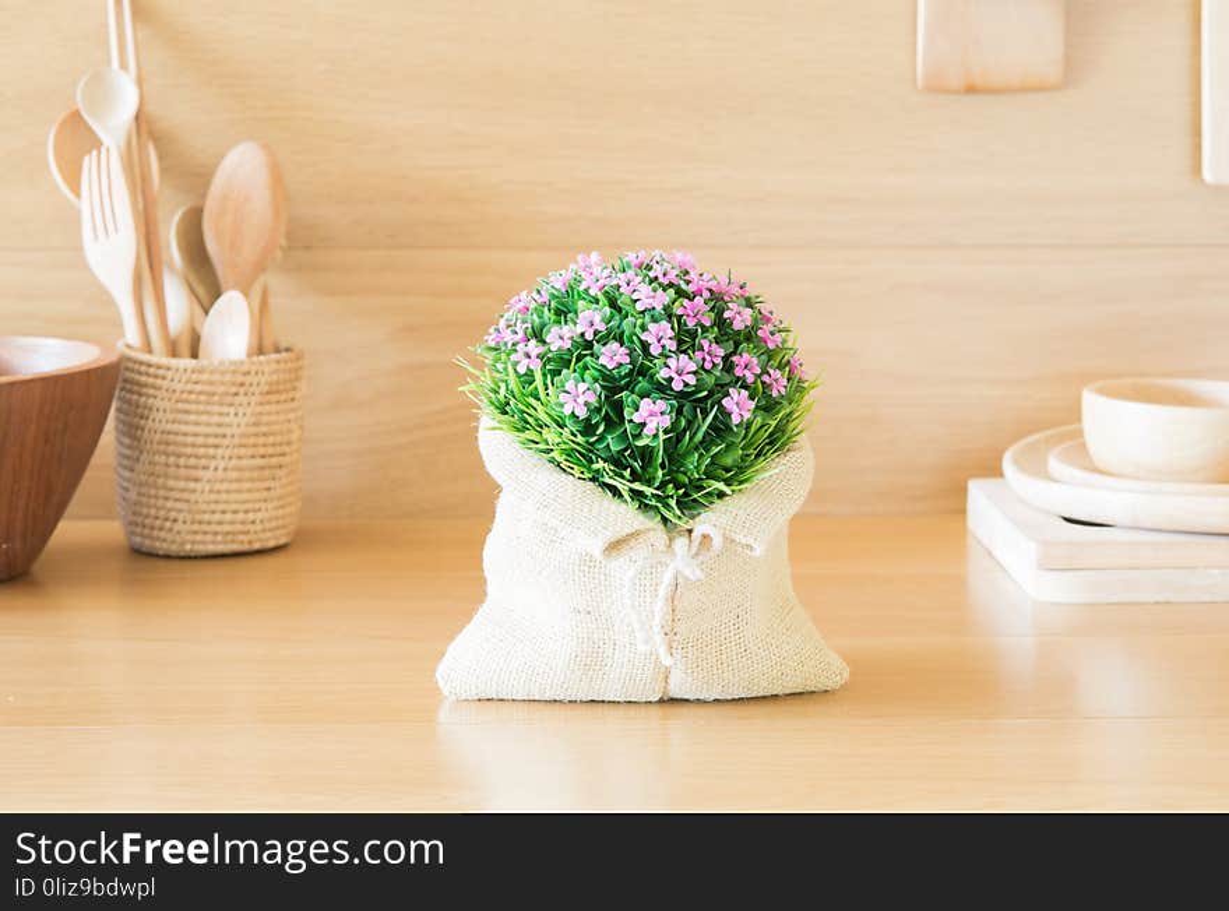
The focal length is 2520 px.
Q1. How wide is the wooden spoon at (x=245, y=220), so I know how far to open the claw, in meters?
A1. 0.05

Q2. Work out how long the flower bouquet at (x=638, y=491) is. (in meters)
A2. 0.22

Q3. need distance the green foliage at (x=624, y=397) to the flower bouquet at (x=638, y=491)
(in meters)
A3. 0.05

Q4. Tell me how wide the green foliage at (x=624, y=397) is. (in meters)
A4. 0.17

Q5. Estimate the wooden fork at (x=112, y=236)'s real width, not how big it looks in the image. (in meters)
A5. 0.03

